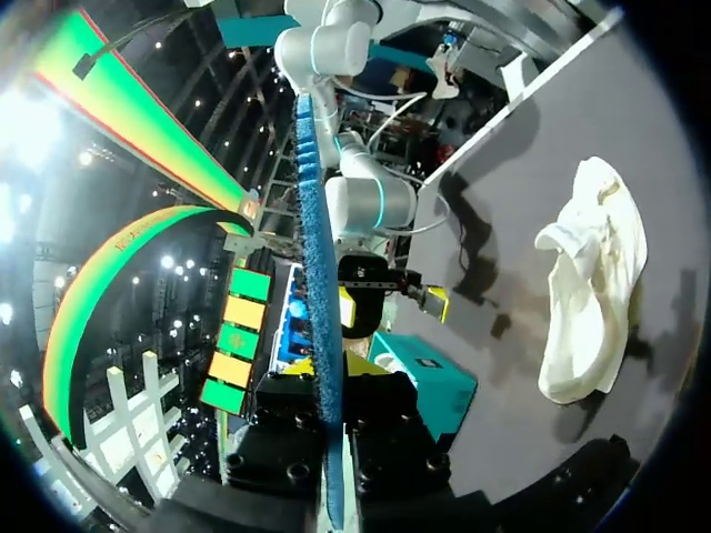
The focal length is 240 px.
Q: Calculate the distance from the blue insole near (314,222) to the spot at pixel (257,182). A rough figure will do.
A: Around 8.1m.
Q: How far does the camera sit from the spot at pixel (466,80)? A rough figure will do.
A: Around 1.4m.
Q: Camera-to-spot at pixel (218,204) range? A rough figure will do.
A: Around 5.5m.
